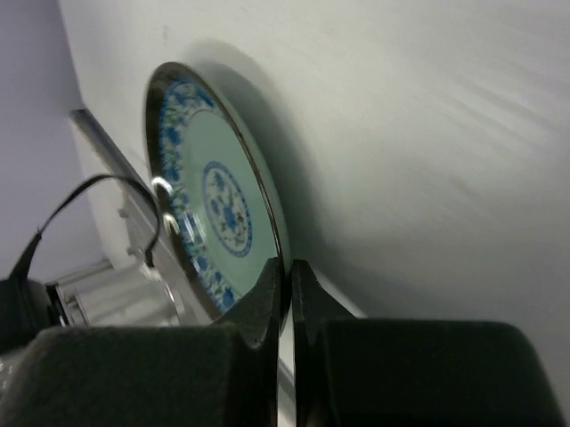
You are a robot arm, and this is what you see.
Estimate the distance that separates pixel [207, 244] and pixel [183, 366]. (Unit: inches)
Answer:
about 8.0 in
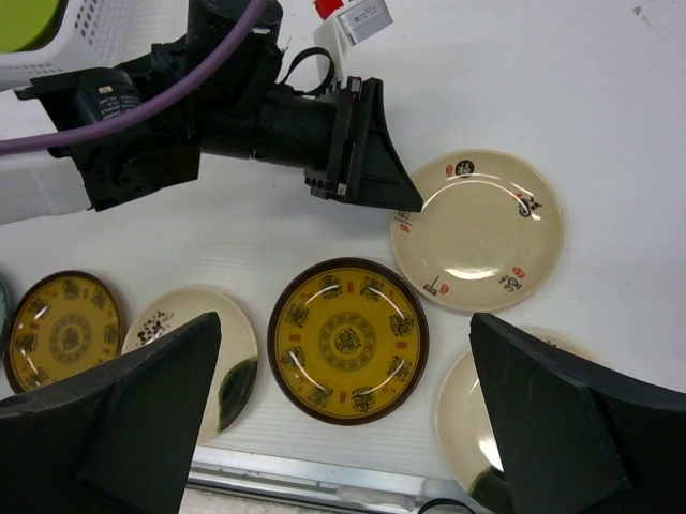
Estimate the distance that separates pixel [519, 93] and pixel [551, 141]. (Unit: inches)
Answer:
about 2.3 in
